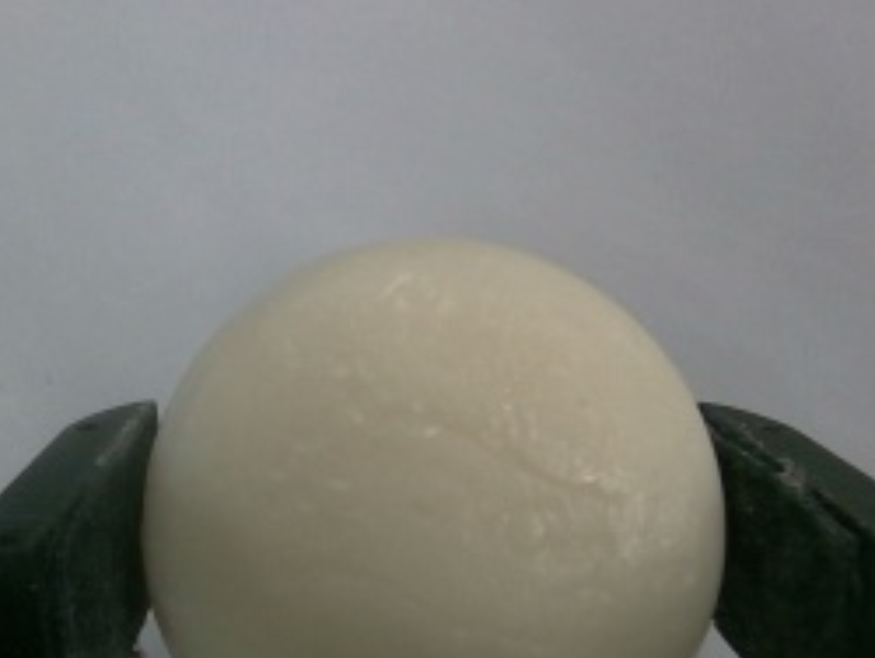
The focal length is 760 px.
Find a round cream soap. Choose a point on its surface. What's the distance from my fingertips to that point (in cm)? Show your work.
Where the fingertips would meet: pixel (419, 456), depth ~ 11.2 cm
Round cream soap: pixel (435, 491), depth ~ 7.3 cm
Forward = object depth - fingertip depth = 7.3 - 11.2 = -3.9 cm
Right of the fingertips ~ -0.2 cm
Down from the fingertips ~ 0.1 cm
Straight-line distance = sqrt(forward**2 + right**2 + down**2) = sqrt((-3.9)**2 + (-0.2)**2 + 0.1**2) = 3.9 cm
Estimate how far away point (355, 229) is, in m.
0.137
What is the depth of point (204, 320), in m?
0.137
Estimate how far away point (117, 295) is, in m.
0.138
